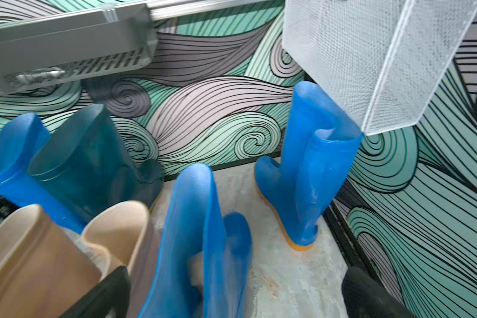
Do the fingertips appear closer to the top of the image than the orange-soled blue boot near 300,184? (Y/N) N
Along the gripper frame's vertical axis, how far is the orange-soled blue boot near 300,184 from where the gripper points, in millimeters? 92 millimeters down
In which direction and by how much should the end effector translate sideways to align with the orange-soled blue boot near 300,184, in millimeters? 103 millimeters to the right
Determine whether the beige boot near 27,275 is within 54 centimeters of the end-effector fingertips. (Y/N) Y
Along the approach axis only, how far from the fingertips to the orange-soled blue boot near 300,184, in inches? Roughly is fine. about 8 inches
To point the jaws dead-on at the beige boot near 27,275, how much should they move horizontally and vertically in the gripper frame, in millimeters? 195 millimeters to the left; 96 millimeters down
